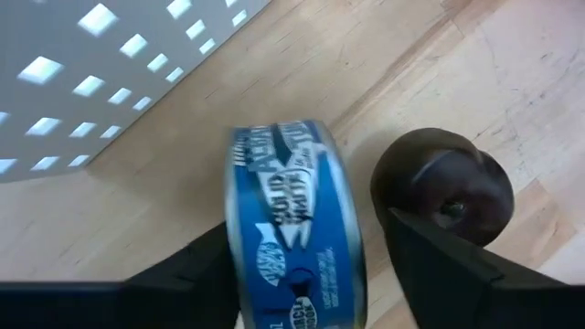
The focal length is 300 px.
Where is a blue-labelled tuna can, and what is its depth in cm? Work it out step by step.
Position in the image: (294, 247)
Edge pixels: (227, 237), (356, 221)
Apparent span = sqrt((356 - 227)**2 + (237 - 221)**2) = 130 px
True span ~ 3.3 cm
Depth = focal length * true span / apparent span = 300 * 3.3 / 130 = 7.6 cm
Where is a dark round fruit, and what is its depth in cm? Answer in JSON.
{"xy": [442, 183], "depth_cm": 11.2}
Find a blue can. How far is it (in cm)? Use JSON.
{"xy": [292, 210], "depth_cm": 7.4}
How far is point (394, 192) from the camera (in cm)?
11.9
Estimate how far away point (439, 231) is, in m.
0.085
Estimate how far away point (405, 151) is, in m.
0.123
